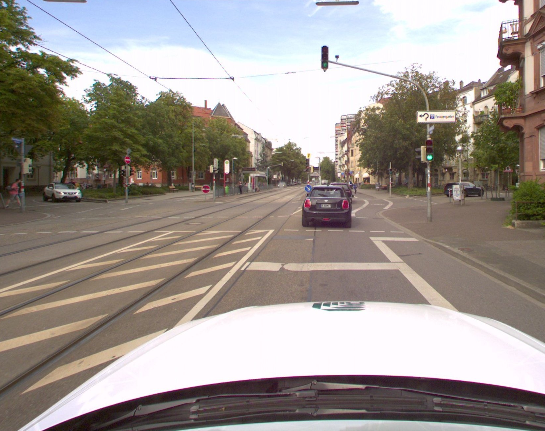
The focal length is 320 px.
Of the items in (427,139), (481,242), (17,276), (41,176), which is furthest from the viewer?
(41,176)

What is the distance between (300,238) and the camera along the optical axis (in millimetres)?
8740

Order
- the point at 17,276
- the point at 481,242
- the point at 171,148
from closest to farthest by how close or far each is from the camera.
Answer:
the point at 17,276, the point at 481,242, the point at 171,148

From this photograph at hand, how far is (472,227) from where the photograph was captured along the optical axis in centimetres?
916

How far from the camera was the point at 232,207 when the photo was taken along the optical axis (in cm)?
2054

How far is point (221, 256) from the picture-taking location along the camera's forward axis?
7.12 metres

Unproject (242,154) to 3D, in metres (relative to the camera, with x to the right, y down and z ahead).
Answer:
(-6.07, -13.80, 74.38)

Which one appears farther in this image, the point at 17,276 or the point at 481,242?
the point at 481,242

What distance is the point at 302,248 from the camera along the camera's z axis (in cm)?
761

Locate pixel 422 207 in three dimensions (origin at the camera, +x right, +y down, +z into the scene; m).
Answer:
(8.74, -0.37, 17.41)

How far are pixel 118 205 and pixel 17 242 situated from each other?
52.7 feet

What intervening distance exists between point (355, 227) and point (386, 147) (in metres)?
24.8

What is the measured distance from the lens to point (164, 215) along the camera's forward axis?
16.0m

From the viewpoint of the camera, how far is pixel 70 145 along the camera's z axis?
44.8 meters

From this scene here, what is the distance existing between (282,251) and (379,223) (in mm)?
5899

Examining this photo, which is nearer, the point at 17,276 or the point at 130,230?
the point at 17,276

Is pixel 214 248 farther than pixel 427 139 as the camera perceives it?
No

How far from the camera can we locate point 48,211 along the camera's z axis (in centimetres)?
2200

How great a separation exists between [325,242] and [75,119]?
3688 centimetres

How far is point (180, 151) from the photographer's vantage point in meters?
54.4

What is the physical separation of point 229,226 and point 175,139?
36.9m

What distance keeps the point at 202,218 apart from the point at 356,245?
8345 mm

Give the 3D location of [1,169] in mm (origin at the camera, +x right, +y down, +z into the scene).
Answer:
(-33424, -6217, 47775)
